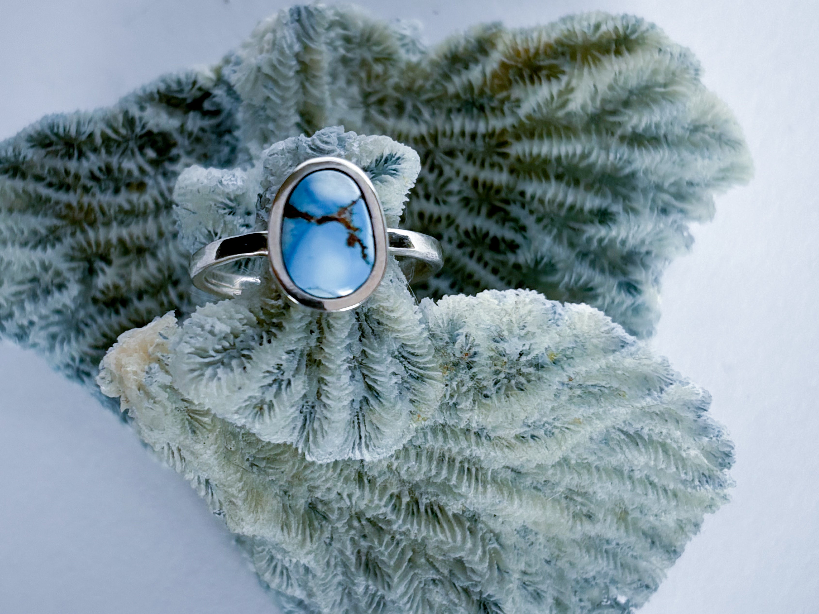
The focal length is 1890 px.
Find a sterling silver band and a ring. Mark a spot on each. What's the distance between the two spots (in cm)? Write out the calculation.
Sterling silver band: at (258, 245), depth: about 14.8 cm
Ring: at (316, 241), depth: about 14.5 cm
Difference in the image plane: about 0.5 cm
Depth difference = 14.8 - 14.5 = 0.3 cm
Straight-line distance = sqrt(difference in the image plane^2 + depth difference^2) = sqrt(0.5^2 + 0.3^2) = 0.6 cm
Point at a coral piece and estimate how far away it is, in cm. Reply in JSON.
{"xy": [469, 109], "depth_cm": 18.4}
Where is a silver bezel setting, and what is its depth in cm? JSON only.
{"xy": [376, 237], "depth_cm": 14.5}
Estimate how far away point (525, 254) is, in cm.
18.4
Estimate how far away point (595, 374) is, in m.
0.155
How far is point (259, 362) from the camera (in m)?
0.147
